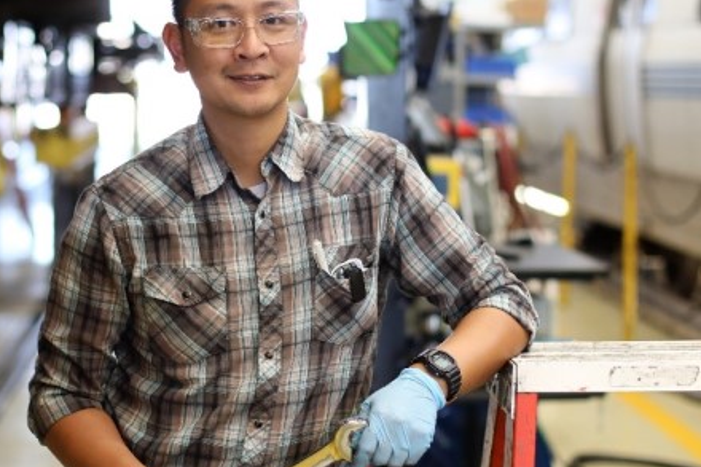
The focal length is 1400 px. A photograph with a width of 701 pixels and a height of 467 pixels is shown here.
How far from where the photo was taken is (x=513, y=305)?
2367 millimetres

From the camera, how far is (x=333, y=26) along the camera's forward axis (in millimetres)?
8313

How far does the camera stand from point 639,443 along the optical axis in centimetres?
664

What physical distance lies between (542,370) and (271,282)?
0.51m

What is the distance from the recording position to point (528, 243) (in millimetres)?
5676

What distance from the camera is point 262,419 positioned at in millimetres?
2274

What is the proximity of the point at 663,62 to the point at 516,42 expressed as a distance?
4923 millimetres

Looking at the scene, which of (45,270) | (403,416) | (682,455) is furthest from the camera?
(45,270)

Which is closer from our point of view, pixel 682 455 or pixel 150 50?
pixel 682 455

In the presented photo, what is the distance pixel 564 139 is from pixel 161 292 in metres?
9.05

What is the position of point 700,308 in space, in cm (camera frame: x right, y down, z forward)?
(230, 49, 955)

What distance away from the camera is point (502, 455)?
2596mm

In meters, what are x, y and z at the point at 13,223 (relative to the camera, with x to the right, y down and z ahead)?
(-3.69, -0.10, 15.15)

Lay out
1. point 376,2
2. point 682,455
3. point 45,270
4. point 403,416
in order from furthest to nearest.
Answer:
point 45,270 → point 682,455 → point 376,2 → point 403,416

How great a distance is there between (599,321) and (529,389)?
723cm

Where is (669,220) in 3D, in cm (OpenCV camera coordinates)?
(197, -8, 889)

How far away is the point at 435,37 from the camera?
20.5ft

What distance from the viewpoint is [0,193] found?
59.7 ft

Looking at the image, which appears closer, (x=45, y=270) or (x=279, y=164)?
(x=279, y=164)

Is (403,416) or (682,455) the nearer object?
(403,416)

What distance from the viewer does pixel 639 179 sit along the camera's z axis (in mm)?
9553

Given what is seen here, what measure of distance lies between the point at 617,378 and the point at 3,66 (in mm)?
6666

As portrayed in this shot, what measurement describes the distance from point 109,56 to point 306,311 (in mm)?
10316
